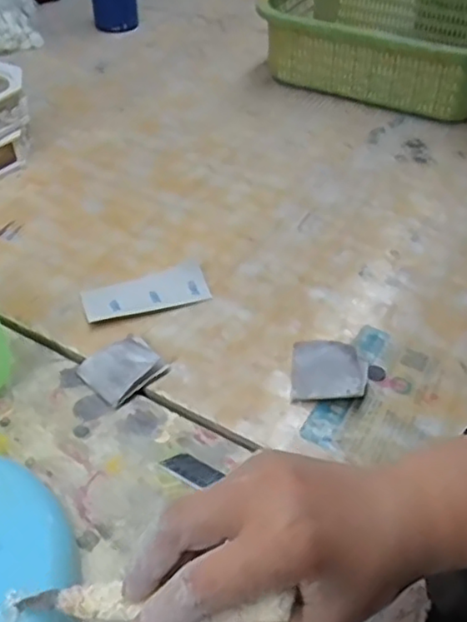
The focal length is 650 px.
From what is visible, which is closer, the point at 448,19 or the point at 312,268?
the point at 312,268

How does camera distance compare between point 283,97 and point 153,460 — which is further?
point 283,97

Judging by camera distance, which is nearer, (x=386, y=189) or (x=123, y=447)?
(x=123, y=447)

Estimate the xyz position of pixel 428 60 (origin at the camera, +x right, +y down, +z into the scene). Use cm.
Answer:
(20.7, -26.6, 68.6)

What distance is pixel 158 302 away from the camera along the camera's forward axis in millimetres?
510

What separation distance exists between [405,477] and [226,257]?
297mm

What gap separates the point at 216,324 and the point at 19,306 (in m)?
0.156

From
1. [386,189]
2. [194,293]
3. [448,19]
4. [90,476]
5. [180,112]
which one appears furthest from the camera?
[448,19]

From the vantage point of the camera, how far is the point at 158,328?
48.9 cm

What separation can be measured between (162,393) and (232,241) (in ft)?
0.582

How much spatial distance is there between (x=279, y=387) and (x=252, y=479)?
192 mm

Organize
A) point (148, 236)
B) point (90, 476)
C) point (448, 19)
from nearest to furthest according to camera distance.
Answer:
1. point (90, 476)
2. point (148, 236)
3. point (448, 19)

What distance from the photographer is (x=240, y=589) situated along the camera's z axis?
0.246 m

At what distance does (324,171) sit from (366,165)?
46mm

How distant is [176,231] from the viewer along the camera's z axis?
0.578m

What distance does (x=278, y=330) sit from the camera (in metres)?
0.492

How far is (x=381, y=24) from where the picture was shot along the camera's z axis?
89.7 cm

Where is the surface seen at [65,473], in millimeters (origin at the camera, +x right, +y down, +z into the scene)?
(-104, 101, 404)

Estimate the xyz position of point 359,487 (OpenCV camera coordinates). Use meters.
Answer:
(0.055, 0.077, 0.283)

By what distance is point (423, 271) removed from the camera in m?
0.551

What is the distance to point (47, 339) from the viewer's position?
48.2 centimetres

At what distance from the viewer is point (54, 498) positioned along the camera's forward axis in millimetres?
382

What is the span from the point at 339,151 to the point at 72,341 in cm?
36.6
